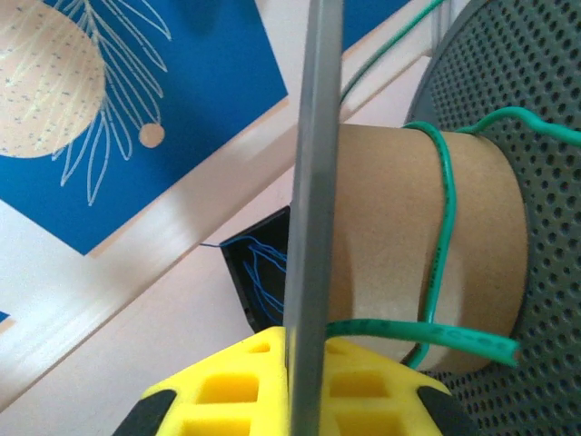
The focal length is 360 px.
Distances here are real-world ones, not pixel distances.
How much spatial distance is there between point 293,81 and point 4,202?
0.450m

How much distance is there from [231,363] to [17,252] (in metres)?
0.526

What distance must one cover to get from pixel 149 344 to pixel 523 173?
0.579 metres

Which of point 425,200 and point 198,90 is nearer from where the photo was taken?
point 425,200

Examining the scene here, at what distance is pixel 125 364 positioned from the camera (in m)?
0.547

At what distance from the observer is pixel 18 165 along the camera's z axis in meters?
0.420

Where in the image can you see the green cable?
(448, 219)

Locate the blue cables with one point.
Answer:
(258, 281)

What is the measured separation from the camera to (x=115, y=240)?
0.550 m

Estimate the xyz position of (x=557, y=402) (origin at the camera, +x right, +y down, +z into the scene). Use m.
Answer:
(0.065, 0.045, 0.086)

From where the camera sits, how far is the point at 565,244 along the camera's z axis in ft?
0.273

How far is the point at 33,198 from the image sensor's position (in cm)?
44.7

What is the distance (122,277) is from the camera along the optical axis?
591 millimetres

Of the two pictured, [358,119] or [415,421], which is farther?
[358,119]

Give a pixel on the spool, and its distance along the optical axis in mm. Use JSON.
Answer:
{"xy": [390, 255], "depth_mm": 98}

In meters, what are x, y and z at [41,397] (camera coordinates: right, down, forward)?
(-0.394, 0.283, 0.557)

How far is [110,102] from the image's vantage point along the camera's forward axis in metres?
0.448

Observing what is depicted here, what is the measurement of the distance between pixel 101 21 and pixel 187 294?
0.401m

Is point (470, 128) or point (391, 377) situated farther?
point (470, 128)

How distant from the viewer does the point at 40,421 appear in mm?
534

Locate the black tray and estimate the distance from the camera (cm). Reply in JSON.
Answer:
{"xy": [272, 226], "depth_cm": 53.8}
